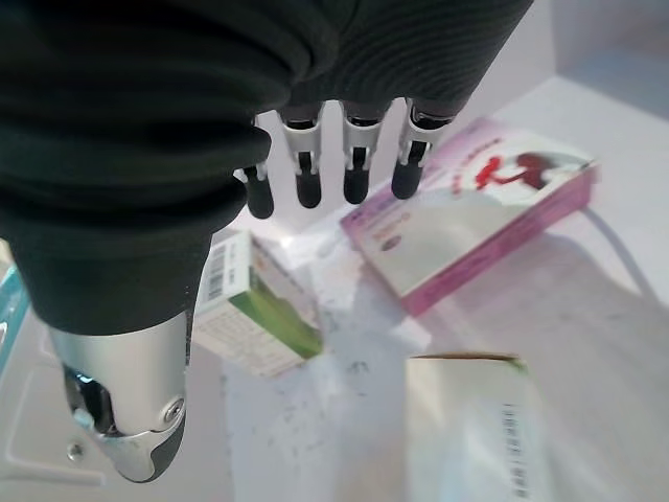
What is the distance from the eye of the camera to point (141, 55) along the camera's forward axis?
0.036 meters

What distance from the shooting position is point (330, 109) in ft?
0.652

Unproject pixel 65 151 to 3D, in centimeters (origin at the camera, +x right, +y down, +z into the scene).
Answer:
(-3.1, -1.2, 3.8)

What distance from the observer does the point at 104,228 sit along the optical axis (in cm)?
4.4

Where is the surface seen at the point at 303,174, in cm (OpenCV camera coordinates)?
(-1.0, -3.0, 12.1)

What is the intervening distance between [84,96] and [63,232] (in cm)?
1.8

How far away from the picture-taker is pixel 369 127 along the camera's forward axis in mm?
108

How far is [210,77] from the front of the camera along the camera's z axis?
0.138 ft

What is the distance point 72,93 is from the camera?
35 millimetres

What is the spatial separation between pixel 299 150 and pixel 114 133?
0.255ft

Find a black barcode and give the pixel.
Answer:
[216,272]

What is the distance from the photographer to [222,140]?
0.160 feet

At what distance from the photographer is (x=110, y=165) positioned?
4.0 cm

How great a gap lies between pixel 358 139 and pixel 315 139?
0.015 meters
